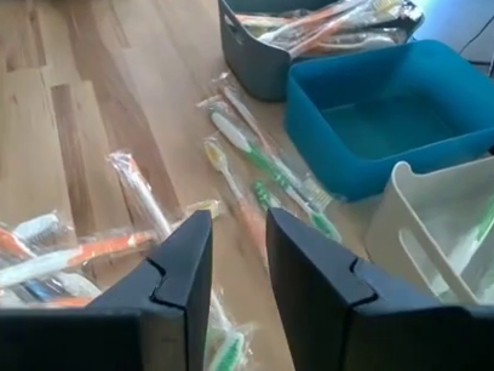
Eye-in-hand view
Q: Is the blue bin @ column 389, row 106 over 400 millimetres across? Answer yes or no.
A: No
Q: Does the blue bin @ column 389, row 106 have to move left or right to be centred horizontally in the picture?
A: left
